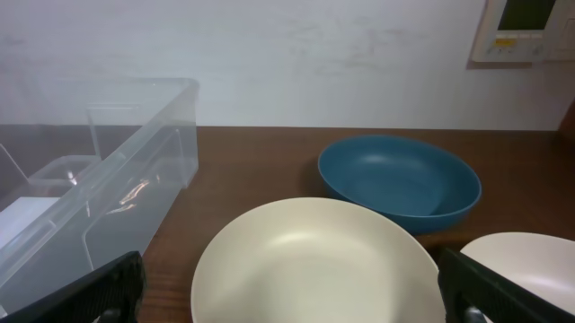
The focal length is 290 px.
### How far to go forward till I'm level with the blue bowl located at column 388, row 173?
33.6cm from the fingertips.

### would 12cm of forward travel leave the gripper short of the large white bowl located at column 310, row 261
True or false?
True.

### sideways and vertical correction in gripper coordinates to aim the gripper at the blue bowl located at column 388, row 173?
It's 16.0cm to the right and 13.7cm down in the gripper's frame.

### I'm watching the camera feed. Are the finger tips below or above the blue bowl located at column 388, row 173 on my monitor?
The finger tips appear below the blue bowl located at column 388, row 173 in the photo.

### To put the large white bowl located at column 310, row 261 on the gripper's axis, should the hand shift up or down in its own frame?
It's down in the gripper's frame.

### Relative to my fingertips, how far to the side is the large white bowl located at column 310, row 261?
It's 2.5cm to the right.

